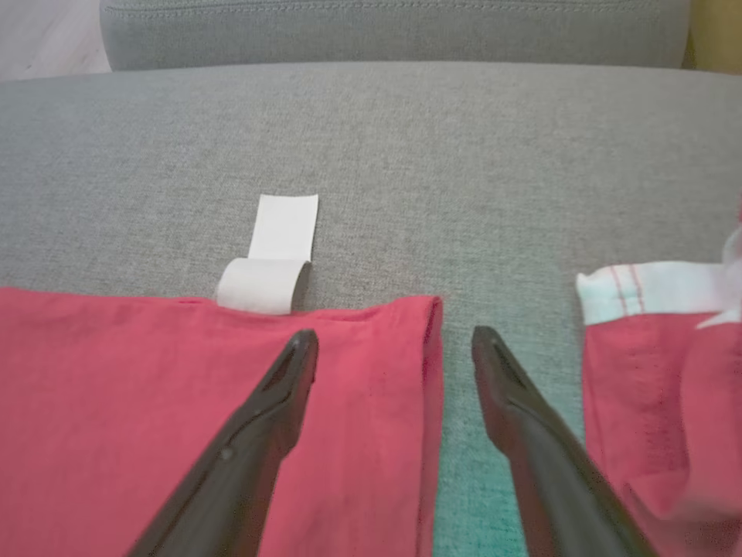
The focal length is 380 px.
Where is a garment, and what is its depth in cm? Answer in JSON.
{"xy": [66, 391], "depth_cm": 12.7}
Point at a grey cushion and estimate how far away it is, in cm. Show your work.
Location: (162, 33)
Edges: (103, 34), (686, 34)
Apparent size = 686 − 103 = 583 px
Real size ≈ 51.5 cm
Distance from the camera = focal length × real size ÷ apparent size = 380 × 51.5 ÷ 583 = 33.6 cm
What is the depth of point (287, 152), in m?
0.175
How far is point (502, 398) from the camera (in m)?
0.080
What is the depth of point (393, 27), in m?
0.296
